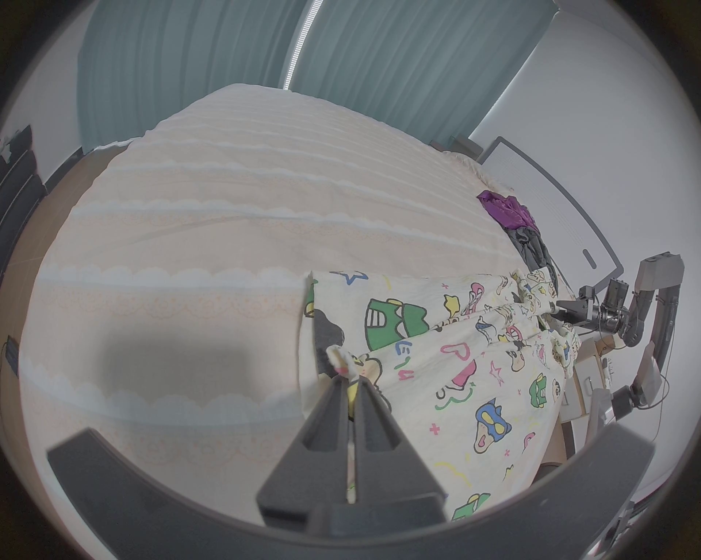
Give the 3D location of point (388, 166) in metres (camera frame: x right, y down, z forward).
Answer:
(0.085, -0.246, 0.368)

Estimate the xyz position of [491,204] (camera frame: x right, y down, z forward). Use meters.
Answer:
(0.528, -0.281, 0.573)

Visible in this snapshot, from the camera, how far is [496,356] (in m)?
0.14

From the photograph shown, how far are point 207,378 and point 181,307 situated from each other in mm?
45

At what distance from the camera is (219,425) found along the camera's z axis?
65 mm

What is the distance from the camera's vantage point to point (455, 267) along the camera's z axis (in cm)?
22.8

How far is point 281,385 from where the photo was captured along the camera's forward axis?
88mm

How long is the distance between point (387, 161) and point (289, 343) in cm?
44.0

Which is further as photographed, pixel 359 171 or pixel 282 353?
pixel 359 171

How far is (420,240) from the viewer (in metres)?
0.23

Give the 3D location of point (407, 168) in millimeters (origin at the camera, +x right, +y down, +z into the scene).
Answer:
(144, -278, 419)

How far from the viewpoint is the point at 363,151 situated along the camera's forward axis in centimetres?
36.5

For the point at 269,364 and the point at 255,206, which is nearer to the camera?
the point at 269,364

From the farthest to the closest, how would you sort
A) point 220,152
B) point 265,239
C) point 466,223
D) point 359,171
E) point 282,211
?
point 466,223 → point 359,171 → point 220,152 → point 282,211 → point 265,239

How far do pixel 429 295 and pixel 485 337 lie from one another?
0.211ft

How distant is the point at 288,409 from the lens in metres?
0.08

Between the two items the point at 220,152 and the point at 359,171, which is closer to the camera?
the point at 220,152

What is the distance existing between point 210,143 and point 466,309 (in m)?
0.38

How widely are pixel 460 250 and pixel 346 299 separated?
0.23m

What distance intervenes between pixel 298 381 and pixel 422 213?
0.29m

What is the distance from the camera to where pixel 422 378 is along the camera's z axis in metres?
0.10

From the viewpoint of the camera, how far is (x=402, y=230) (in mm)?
224

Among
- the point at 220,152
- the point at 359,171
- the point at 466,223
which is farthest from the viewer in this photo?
the point at 466,223
